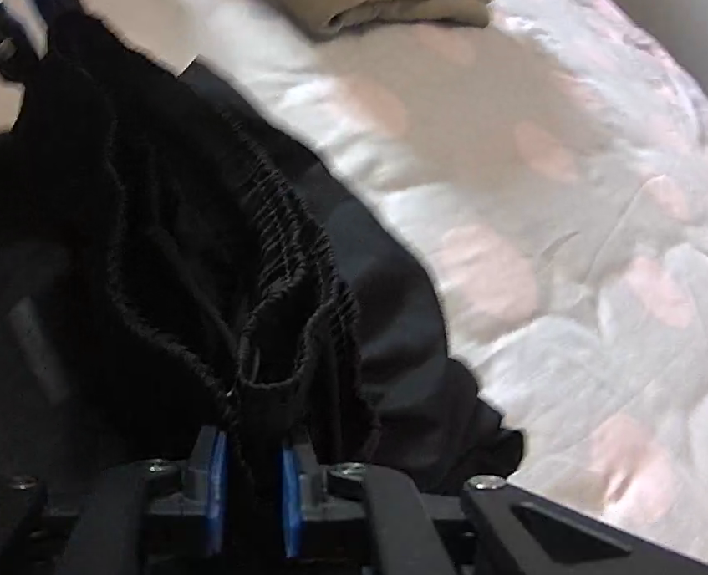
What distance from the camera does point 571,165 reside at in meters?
0.519

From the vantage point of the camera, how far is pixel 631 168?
0.579 meters

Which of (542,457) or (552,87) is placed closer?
(542,457)

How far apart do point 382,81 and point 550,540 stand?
42.9cm

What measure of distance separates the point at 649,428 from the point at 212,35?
1.308 ft

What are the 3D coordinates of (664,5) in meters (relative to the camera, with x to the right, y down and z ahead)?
(0.957, -0.824, 1.573)

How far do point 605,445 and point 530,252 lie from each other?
0.454 ft

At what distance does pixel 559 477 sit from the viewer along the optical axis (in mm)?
307

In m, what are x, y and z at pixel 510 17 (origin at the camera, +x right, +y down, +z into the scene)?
(0.198, -0.324, 0.699)

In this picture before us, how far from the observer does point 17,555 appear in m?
0.067

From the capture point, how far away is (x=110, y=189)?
167mm

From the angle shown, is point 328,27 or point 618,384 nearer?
point 618,384

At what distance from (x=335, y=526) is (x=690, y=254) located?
1.795 ft

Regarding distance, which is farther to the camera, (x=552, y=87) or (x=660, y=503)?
(x=552, y=87)

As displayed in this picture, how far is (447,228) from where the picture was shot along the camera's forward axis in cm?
38.9

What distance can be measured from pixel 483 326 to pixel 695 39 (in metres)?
1.686

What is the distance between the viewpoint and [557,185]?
19.05 inches

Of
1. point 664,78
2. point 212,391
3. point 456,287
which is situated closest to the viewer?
point 212,391

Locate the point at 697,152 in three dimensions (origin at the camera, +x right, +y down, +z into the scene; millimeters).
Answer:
(462, -175, 732)

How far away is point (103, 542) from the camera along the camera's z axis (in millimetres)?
68

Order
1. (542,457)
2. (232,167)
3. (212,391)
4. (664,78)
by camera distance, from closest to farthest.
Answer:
1. (212,391)
2. (232,167)
3. (542,457)
4. (664,78)

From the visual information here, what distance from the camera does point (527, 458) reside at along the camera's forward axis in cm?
30.6

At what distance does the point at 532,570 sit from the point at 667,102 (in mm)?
908
